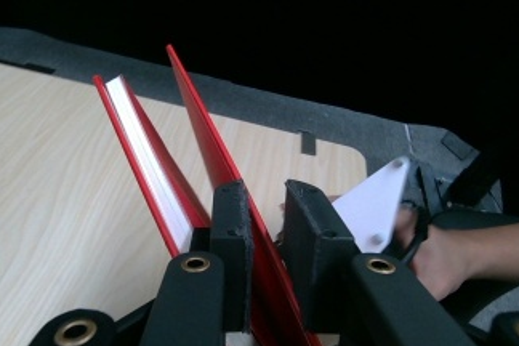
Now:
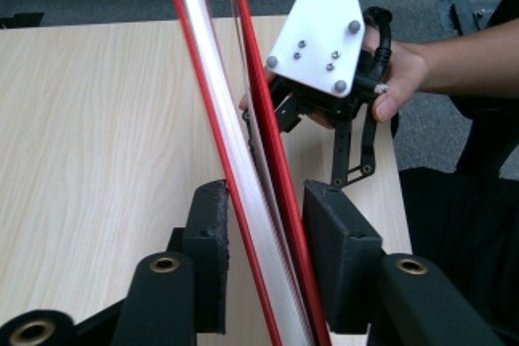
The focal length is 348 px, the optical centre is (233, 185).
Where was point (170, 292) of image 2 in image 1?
on the gripper
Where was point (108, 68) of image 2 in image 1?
[109, 130]
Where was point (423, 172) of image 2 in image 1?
hidden
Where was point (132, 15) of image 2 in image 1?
[137, 95]
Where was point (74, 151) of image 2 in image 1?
[45, 201]
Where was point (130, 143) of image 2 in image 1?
[109, 209]
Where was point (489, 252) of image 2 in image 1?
out of view
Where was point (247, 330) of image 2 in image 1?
out of view
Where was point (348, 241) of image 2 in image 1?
on the gripper
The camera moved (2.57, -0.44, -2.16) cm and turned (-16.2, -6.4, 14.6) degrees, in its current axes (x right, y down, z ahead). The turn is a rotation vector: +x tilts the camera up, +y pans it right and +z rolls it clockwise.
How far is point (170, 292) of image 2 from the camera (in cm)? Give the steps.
Same point in image 1: it moves with the camera, so can't triangulate
Depth by eye ~ 6.2 cm
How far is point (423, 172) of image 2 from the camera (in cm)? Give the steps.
Same point in image 1: hidden, so can't triangulate
Depth by eye ~ 49.6 cm
